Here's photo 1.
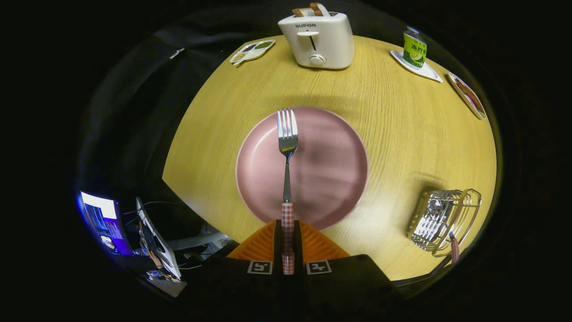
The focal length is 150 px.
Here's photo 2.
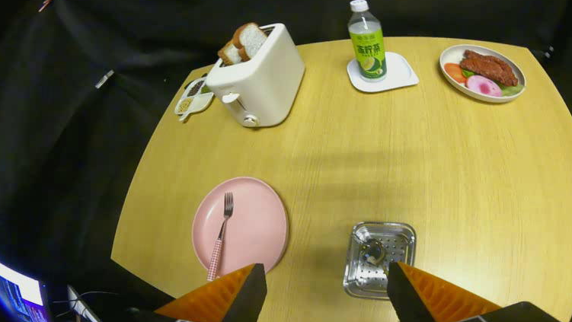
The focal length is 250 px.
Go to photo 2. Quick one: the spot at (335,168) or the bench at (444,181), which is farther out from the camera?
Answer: the spot at (335,168)
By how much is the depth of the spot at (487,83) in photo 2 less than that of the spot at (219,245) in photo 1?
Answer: 803 mm
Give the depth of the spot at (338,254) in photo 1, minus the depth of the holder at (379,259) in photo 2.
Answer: -217 mm
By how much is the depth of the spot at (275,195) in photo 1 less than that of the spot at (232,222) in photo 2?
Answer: 210 mm
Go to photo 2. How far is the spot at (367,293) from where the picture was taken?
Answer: about 276 mm
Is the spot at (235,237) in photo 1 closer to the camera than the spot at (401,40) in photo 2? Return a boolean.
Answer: true
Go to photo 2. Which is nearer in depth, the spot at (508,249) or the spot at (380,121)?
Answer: the spot at (508,249)
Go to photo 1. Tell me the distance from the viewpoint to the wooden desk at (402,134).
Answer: about 183 mm
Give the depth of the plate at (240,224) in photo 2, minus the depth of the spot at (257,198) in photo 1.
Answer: 199 mm
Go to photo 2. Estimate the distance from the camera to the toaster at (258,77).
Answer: about 412 mm
